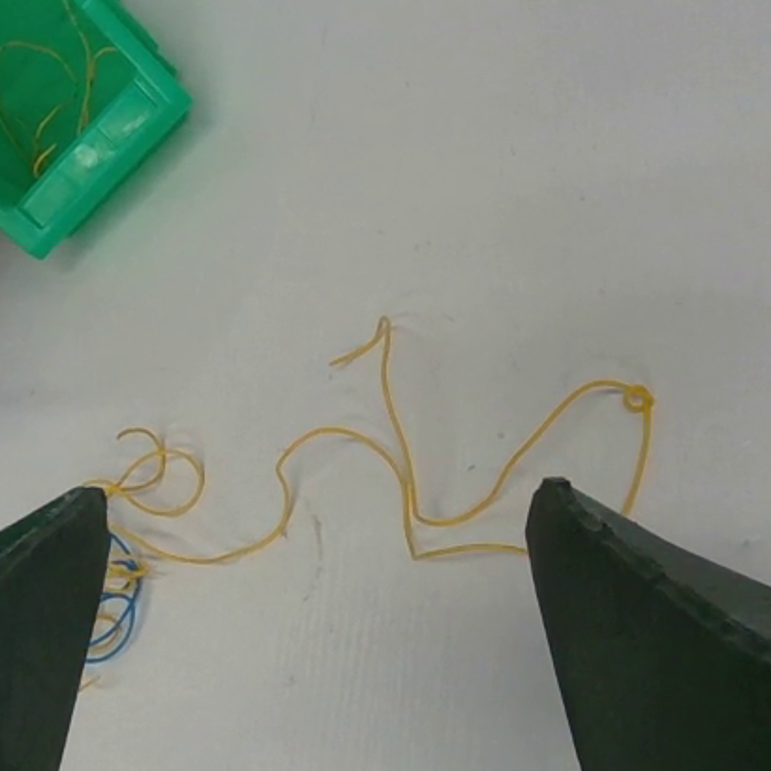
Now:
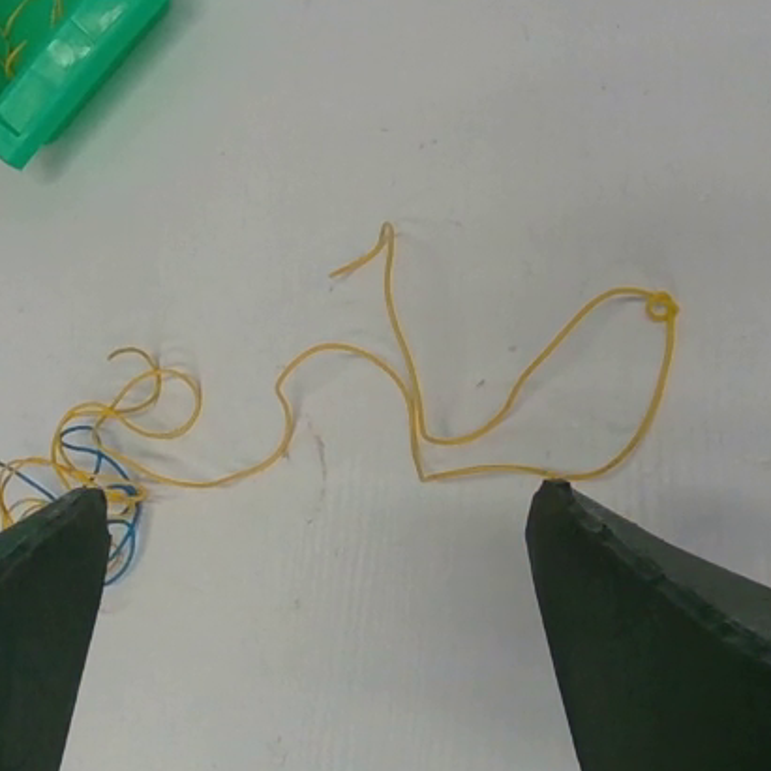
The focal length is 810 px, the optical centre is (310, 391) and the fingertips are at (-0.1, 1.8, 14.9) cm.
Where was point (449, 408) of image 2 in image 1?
[440, 490]
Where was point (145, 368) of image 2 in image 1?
[151, 448]
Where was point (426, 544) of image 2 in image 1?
[418, 622]
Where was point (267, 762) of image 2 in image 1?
out of view
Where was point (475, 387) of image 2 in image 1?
[465, 471]
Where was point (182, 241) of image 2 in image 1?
[192, 329]
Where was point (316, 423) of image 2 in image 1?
[313, 503]
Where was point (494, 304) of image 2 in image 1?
[483, 394]
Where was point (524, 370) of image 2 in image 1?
[512, 456]
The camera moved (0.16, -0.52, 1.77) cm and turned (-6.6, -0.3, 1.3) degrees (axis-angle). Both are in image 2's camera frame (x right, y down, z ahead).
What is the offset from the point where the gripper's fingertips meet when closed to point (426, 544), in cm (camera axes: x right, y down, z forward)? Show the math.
Same point in image 1: (418, 622)
Lens distortion: small
Without the rotation = (418, 622) rotated by (6.6, 0.3, -1.3) degrees = (424, 522)
Parallax in y = 522 − 544 = -22 px
Pixels from centre = 522 − 391 = 131 px
Depth = (focal length × move down − pixels from centre × move ahead) ÷ parallax = (810 × (-0.52) − 131 × 1.77) ÷ (-22) = (-421.2 − 231.87) ÷ (-22) = -653.07 ÷ (-22) = 29.7 cm
Right of the camera = (x − centre x) × depth ÷ focal length = (426 − 310) × 29.7 ÷ 810 = 4.3 cm
Down from the camera = (y − centre y) × depth ÷ focal length = (544 − 391) × 29.7 ÷ 810 = 5.6 cm
From the fingertips = (right, down, depth) − fingertips = (4.3, 5.6, 29.7) − (-0.1, 1.8, 14.9) = (4.4, 3.8, 14.8) cm
Would the fingertips close on that exact spot? no
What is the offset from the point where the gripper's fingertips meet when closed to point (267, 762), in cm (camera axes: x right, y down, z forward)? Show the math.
Same point in image 1: out of view, so can't triangulate
Depth ≈ 31.4 cm
Right of the camera ≈ -1.7 cm
Down from the camera ≈ 14.6 cm
From the fingertips = (right, down, depth) − fingertips = (-1.7, 14.6, 31.4) − (-0.1, 1.8, 14.9) = (-1.6, 12.8, 16.5) cm
Would the fingertips close on that exact spot? no
